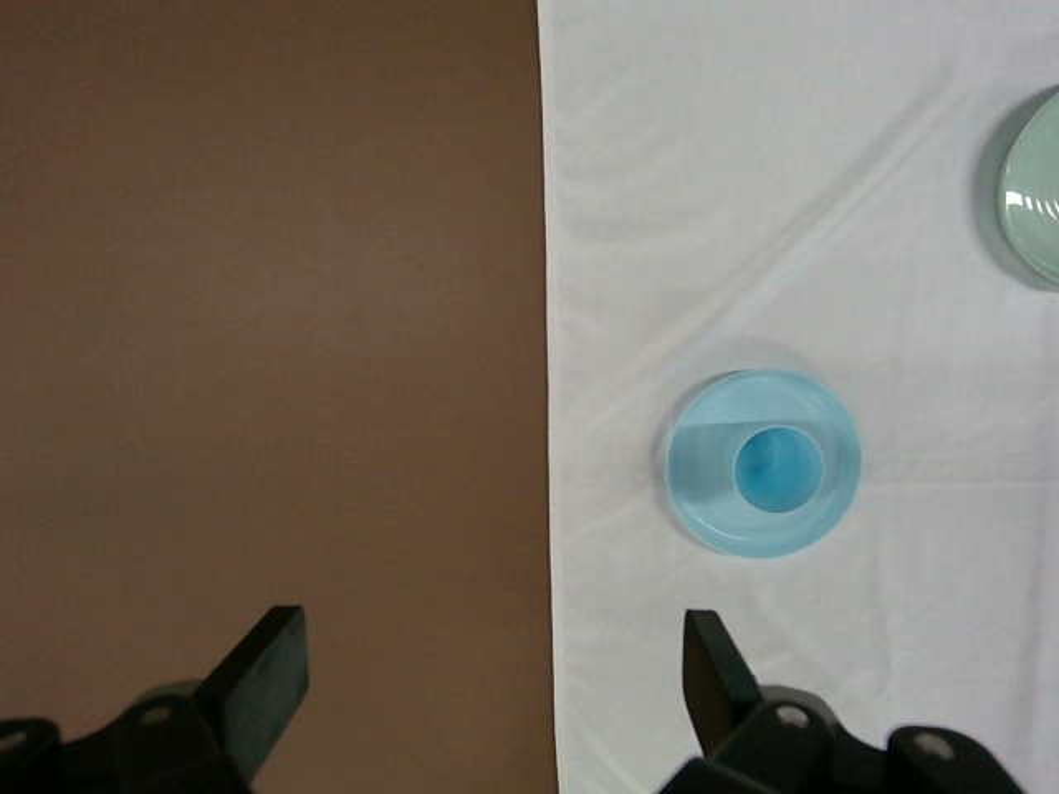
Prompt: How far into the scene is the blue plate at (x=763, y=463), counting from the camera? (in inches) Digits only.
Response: 24.3

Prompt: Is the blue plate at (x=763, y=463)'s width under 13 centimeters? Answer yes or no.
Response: no

